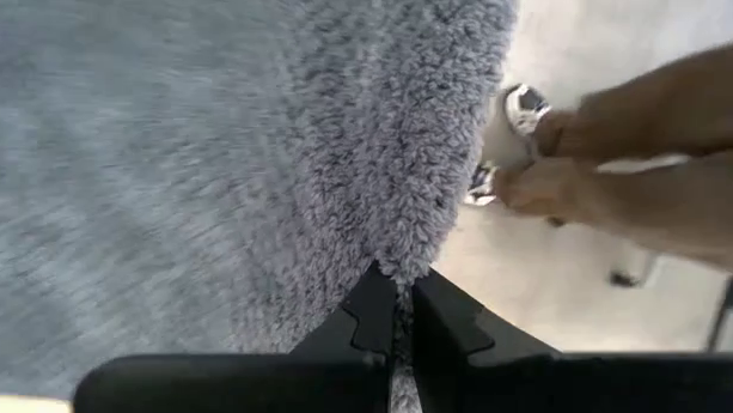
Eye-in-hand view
Looking at this photo, what's the depth of point (434, 339)?
=> 2.9 in.
Of point (433, 323) and point (588, 28), which has the smaller depth?
=> Point (433, 323).
Please identify which of point (379, 293) and point (617, 18) is nearest the camera.
=> Point (379, 293).
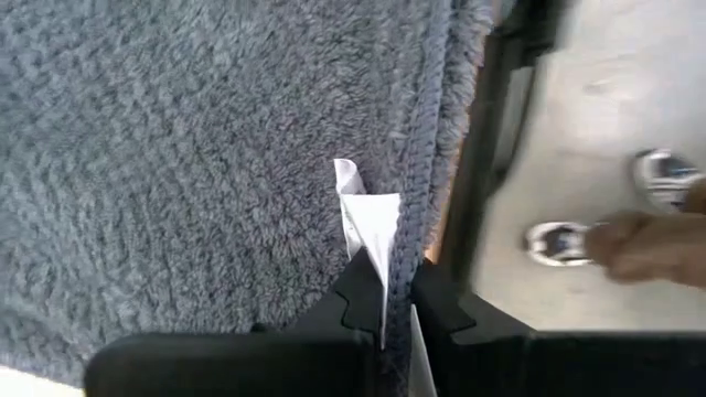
Looking at this photo, what's the depth of point (89, 178)?
=> 5.8 in.
Of point (376, 310) and point (108, 236), which has the smaller depth?
=> Point (376, 310).
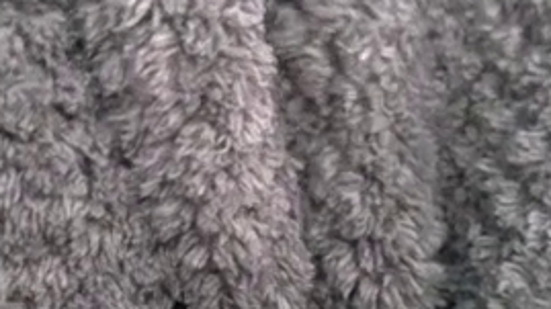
Looking at this photo, what's the depth of point (357, 91)?
=> 4.2 in.
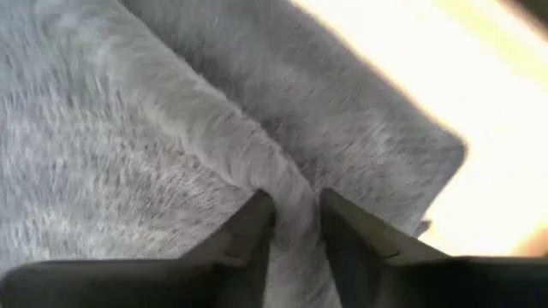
Looking at this photo, what's the depth of point (130, 194)?
=> 4.6 in.
